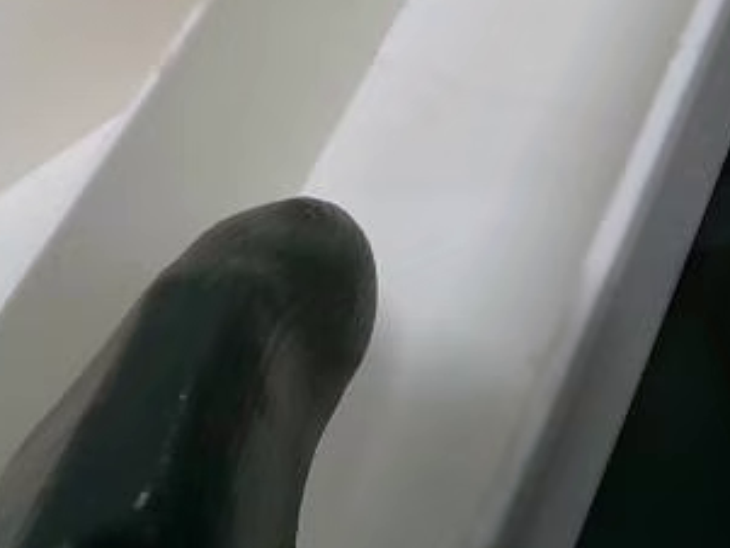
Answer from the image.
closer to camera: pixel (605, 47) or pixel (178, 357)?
Pixel (178, 357).
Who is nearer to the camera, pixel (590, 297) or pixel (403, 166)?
Pixel (590, 297).
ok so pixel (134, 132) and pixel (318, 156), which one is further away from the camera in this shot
Pixel (318, 156).
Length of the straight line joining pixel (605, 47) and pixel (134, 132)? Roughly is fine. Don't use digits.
Seven centimetres.
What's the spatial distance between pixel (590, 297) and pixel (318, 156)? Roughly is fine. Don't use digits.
Seven centimetres.
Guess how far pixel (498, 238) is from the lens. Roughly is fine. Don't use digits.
Thirteen centimetres.
